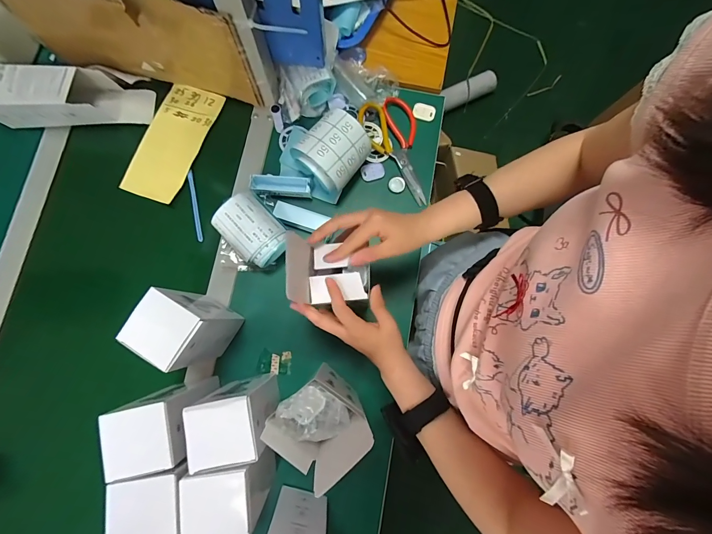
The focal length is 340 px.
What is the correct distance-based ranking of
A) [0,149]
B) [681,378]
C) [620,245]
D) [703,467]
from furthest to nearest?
1. [0,149]
2. [620,245]
3. [681,378]
4. [703,467]

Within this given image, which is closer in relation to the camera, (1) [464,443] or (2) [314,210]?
(1) [464,443]

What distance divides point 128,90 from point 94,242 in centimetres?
30.1

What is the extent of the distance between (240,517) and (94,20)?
2.247 ft

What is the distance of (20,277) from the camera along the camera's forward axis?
59.7cm

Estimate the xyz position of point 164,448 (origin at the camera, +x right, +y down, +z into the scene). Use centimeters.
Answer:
(-21.0, 19.8, 37.2)

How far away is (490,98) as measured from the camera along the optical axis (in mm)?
1419

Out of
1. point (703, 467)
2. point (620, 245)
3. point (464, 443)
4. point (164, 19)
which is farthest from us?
point (164, 19)

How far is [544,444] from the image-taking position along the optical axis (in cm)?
21.1

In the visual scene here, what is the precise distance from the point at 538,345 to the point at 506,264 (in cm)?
12.6

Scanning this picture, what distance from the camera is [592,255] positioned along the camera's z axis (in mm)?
207

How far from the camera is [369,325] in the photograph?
1.316 ft

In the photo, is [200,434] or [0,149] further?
[0,149]

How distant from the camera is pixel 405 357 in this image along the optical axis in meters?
0.41

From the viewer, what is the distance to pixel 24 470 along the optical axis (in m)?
0.52

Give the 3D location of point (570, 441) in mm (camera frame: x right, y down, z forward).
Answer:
(124, 101, 196)

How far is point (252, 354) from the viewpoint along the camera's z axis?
553mm

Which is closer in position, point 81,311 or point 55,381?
point 55,381

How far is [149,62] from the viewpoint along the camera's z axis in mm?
565

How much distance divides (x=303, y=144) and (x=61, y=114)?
1.327 feet

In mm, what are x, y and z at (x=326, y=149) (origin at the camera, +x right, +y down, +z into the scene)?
(-45, -177, 515)

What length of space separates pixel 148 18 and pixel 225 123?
0.18 metres

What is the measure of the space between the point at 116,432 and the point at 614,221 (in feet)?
1.59
